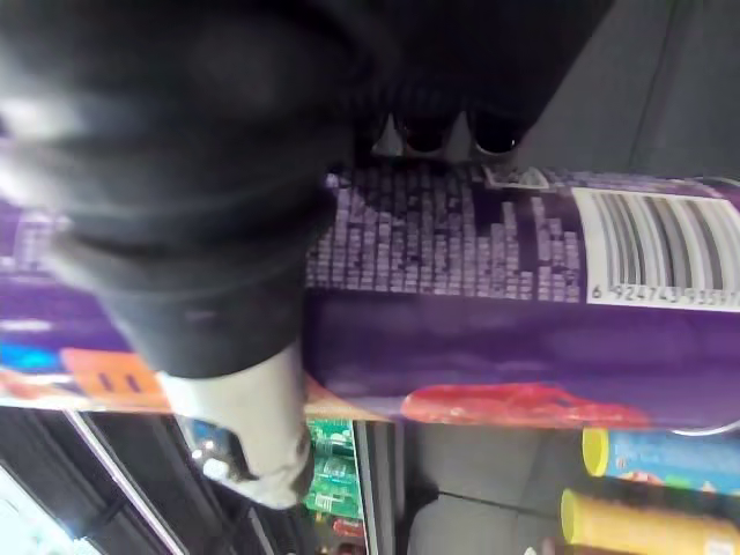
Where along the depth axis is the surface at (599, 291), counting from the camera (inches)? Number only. 3.1
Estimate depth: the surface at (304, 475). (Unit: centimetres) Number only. 8.7
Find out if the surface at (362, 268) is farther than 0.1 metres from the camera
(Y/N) N
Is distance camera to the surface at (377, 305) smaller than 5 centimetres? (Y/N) N
